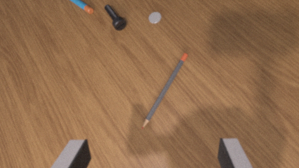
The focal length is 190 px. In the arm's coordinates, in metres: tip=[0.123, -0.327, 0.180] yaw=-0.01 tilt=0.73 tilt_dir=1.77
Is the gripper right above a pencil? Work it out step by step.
Pencil: pixel (165, 89)
Spot straight below the gripper: (174, 145)
Offset right in the picture ≈ -0.011 m
Offset up in the picture ≈ 0.079 m
Picture right, in the arm's axes = (cos(yaw), sin(yaw)) = (cos(-0.01), sin(-0.01)) = (1.000, -0.010)
Picture up, in the arm's axes = (-sin(yaw), cos(yaw)) = (0.010, 1.000)
Move = offset right * picture right + offset up * picture up = -0.011 * (1.000, -0.010) + 0.079 * (0.010, 1.000) = (-0.010, 0.079) m
New position = tip + move = (0.123, -0.327) + (-0.010, 0.079) = (0.113, -0.248) m
Length of the move = sqrt((-0.010)^2 + 0.079^2) = 0.080 m
Lined up (within 0.02 m)? 0.080 >= 0.02, so no
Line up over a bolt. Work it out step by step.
Bolt: pixel (117, 20)
Spot straight below the gripper: (174, 145)
Offset right in the picture ≈ -0.088 m
Offset up in the picture ≈ 0.198 m
Picture right, in the arm's axes = (cos(yaw), sin(yaw)) = (cos(-0.01), sin(-0.01)) = (1.000, -0.010)
Picture up, in the arm's axes = (-sin(yaw), cos(yaw)) = (0.010, 1.000)
Move = offset right * picture right + offset up * picture up = -0.088 * (1.000, -0.010) + 0.198 * (0.010, 1.000) = (-0.086, 0.199) m
New position = tip + move = (0.123, -0.327) + (-0.086, 0.199) = (0.037, -0.128) m
Length of the move = sqrt((-0.086)^2 + 0.199^2) = 0.217 m
Lined up already (within 0.02 m)? 0.217 >= 0.02, so no
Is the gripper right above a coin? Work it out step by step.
Coin: pixel (154, 17)
Spot straight below the gripper: (174, 145)
Offset right in the picture ≈ -0.028 m
Offset up in the picture ≈ 0.211 m
Picture right, in the arm's axes = (cos(yaw), sin(yaw)) = (cos(-0.01), sin(-0.01)) = (1.000, -0.010)
Picture up, in the arm's axes = (-sin(yaw), cos(yaw)) = (0.010, 1.000)
Move = offset right * picture right + offset up * picture up = -0.028 * (1.000, -0.010) + 0.211 * (0.010, 1.000) = (-0.026, 0.211) m
New position = tip + move = (0.123, -0.327) + (-0.026, 0.211) = (0.097, -0.116) m
Length of the move = sqrt((-0.026)^2 + 0.211^2) = 0.213 m
Lined up (within 0.02 m)? 0.213 >= 0.02, so no
